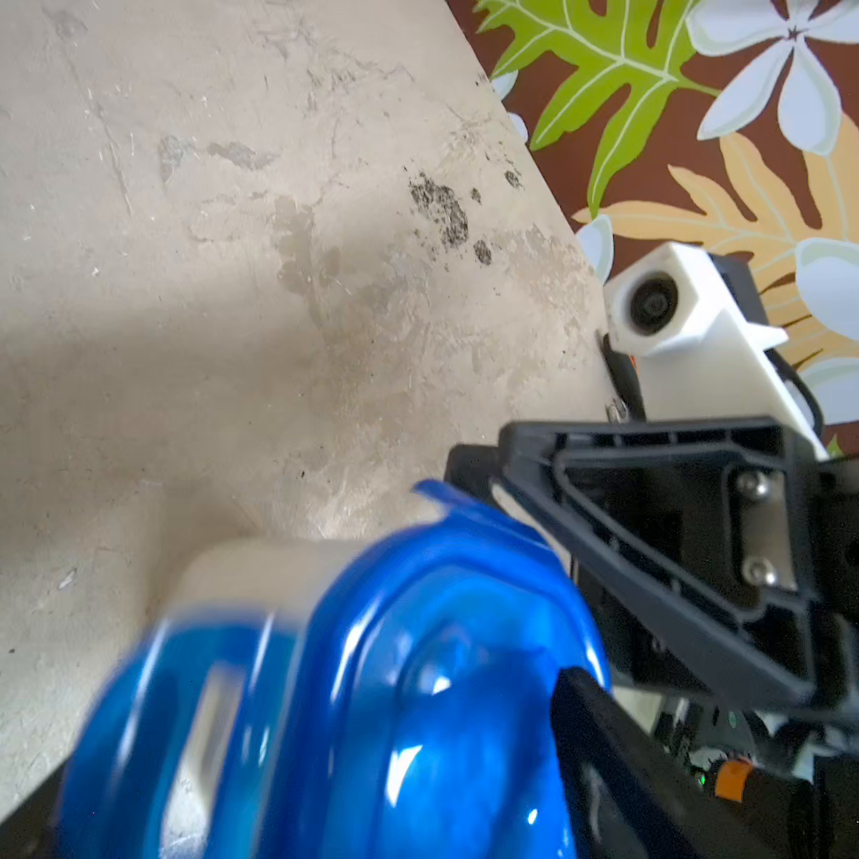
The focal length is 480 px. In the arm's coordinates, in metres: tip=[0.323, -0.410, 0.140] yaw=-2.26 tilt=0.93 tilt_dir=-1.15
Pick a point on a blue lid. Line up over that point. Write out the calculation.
Blue lid: at (394, 669)
Where the gripper would land: (371, 697)
Gap right in the picture ~ -0.006 m, ignoring height (the point only appears right of the landing spot because of the viewpoint)
Gap up in the picture ~ 0.007 m
Picture right, in the arm's axes = (cos(yaw), sin(yaw)) = (cos(-2.26), sin(-2.26)) = (-0.636, -0.772)
Picture up, in the arm's axes = (-sin(yaw), cos(yaw)) = (0.772, -0.636)
Move = gap right * picture right + gap up * picture up = -0.006 * (-0.636, -0.772) + 0.007 * (0.772, -0.636) = (0.009, 0.000) m
Goal = tip + move = (0.323, -0.410) + (0.009, 0.000) = (0.332, -0.410) m
Distance to move = sqrt(0.009**2 + 0.000**2) = 0.009 m
Lined up to begin with (within 0.02 m)? 0.009 < 0.02, so yes
